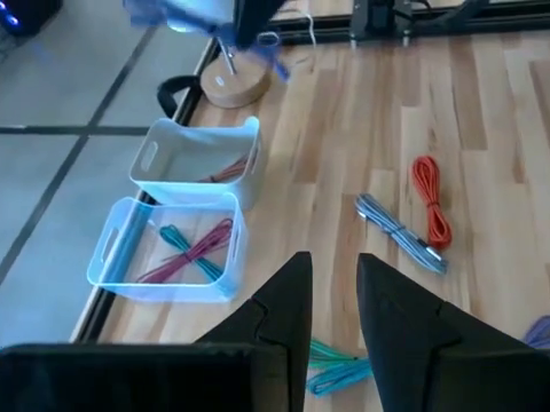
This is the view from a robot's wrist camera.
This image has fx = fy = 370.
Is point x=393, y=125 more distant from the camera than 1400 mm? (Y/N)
N
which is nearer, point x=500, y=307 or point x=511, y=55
point x=500, y=307
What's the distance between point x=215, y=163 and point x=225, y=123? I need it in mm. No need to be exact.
approx. 105 mm
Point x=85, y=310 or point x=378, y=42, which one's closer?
point x=85, y=310
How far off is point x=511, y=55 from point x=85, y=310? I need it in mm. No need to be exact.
approx. 845 mm
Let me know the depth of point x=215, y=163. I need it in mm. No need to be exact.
approx. 668 mm
